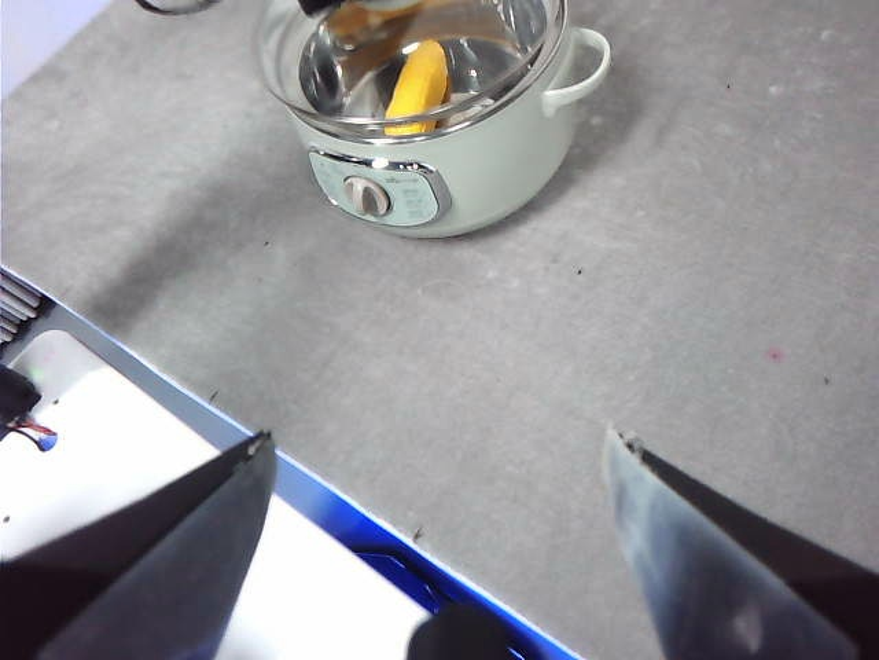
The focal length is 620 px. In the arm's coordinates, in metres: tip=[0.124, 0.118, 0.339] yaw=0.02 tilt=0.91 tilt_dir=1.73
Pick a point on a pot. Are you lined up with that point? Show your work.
Pot: pixel (444, 168)
Going straight down, the gripper lands at: (535, 626)
Error right in the picture ≈ -0.043 m
Error up in the picture ≈ 0.299 m
Picture right, in the arm's axes = (cos(yaw), sin(yaw)) = (cos(0.02), sin(0.02)) = (1.000, 0.020)
Picture up, in the arm's axes = (-sin(yaw), cos(yaw)) = (-0.020, 1.000)
Move = error right × picture right + error up × picture up = -0.043 × (1.000, 0.020) + 0.299 × (-0.020, 1.000) = (-0.049, 0.298) m
New position = tip + move = (0.124, 0.118) + (-0.049, 0.298) = (0.075, 0.416) m
Length of the move = √((-0.049)² + 0.298²) = 0.302 m
Lined up (within 0.02 m)? 0.302 ≥ 0.02, so no
